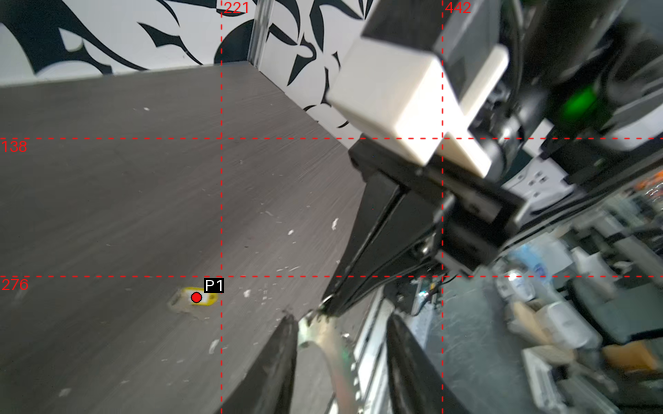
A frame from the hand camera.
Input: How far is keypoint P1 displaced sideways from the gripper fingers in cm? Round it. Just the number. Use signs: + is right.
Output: -20
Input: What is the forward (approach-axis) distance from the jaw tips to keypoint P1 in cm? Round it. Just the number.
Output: 18
